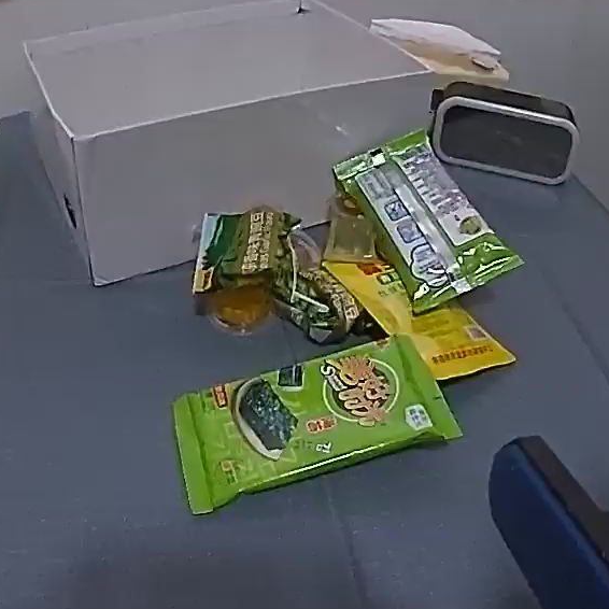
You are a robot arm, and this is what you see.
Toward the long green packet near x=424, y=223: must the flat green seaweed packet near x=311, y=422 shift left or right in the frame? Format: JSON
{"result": "right"}
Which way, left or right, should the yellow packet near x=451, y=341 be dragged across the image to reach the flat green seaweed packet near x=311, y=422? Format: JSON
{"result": "left"}
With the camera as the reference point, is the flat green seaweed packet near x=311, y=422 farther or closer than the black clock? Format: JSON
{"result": "closer"}
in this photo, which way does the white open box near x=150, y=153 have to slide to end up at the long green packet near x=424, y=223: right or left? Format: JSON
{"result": "right"}
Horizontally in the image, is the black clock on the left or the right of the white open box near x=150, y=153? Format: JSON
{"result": "right"}
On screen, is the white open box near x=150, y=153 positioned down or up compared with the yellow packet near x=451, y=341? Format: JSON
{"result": "up"}
